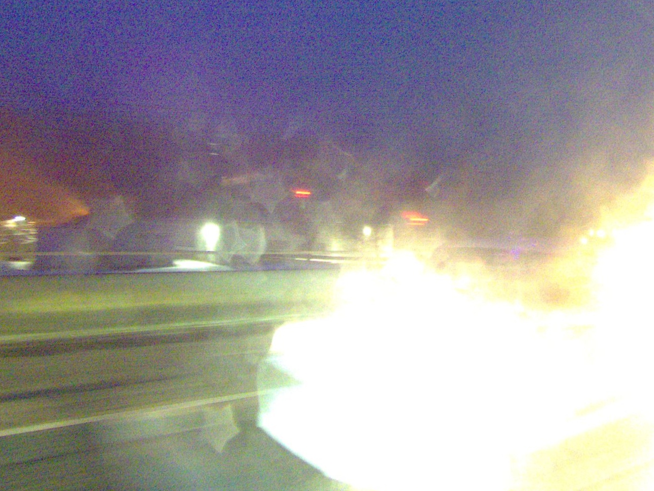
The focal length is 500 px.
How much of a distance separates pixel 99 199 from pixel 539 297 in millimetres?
45400

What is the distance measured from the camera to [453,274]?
16.2ft

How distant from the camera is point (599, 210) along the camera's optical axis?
195 feet

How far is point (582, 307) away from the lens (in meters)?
3.41

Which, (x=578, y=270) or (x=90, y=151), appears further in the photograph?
(x=90, y=151)

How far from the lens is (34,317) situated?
666 cm

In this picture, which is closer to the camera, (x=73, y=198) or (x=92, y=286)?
(x=92, y=286)

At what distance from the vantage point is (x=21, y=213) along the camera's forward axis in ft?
124

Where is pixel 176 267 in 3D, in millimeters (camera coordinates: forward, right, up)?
(7733, -2347, -336)

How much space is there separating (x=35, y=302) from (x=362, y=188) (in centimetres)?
4193

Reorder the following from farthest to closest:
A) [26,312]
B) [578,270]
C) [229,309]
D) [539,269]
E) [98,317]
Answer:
[229,309]
[98,317]
[26,312]
[578,270]
[539,269]

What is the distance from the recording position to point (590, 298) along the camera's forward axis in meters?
3.71

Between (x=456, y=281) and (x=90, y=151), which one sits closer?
(x=456, y=281)

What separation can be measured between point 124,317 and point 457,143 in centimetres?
1577

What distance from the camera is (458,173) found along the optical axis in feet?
64.9

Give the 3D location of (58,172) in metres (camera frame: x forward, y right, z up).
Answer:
(41.72, -22.82, 5.99)

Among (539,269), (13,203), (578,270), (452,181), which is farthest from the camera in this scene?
(13,203)

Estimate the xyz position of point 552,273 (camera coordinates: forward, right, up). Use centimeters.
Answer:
(365, 162, -19)

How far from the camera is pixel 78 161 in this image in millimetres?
40904

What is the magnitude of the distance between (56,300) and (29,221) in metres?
37.0

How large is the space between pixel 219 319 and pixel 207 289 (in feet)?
1.67

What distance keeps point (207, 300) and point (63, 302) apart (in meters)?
2.06

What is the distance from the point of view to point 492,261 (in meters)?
4.08
